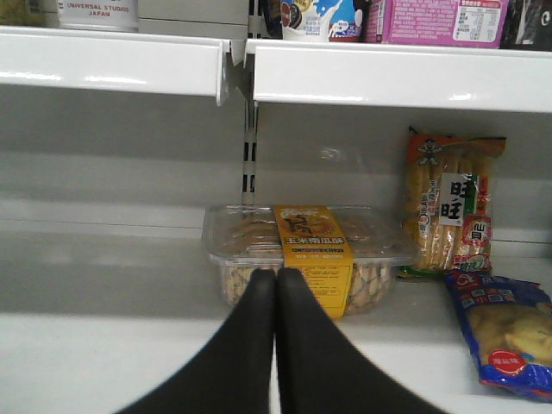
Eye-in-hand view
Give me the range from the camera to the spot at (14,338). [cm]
43.2 cm from the camera.

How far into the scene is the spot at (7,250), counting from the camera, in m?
Maybe 0.600 m.

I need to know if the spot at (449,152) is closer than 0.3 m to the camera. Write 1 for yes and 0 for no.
0

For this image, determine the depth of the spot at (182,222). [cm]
Estimated at 65.4 cm.

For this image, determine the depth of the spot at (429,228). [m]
0.568 m from the camera.

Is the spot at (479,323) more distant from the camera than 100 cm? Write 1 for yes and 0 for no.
0

